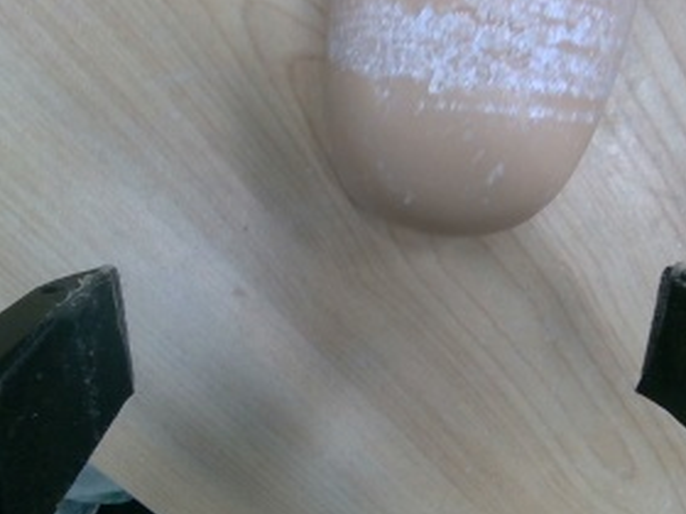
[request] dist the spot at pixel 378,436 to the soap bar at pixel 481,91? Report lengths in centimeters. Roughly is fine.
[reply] 11 cm.
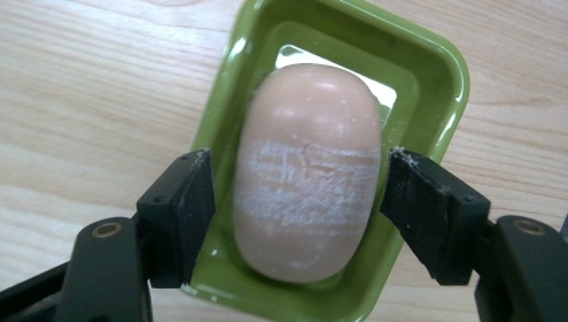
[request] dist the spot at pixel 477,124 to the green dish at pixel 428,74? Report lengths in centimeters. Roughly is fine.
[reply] 5 cm.
